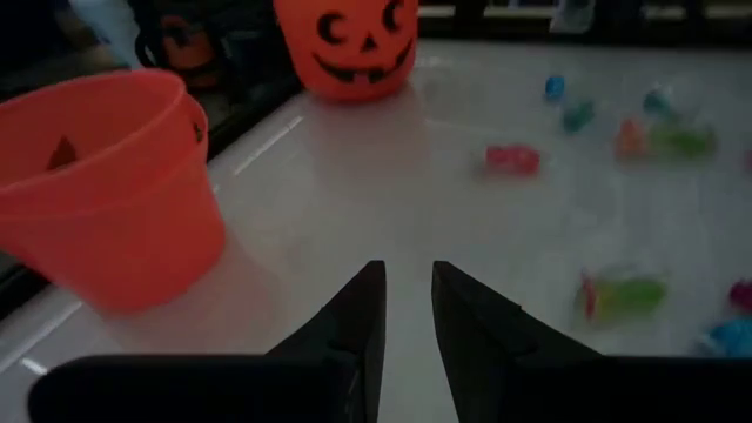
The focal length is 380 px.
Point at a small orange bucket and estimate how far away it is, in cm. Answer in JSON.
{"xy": [111, 219], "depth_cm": 20.0}
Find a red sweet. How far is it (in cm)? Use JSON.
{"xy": [512, 159], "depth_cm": 31.9}
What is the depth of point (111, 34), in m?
3.004
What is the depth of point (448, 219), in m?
0.290
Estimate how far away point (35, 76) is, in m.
3.237
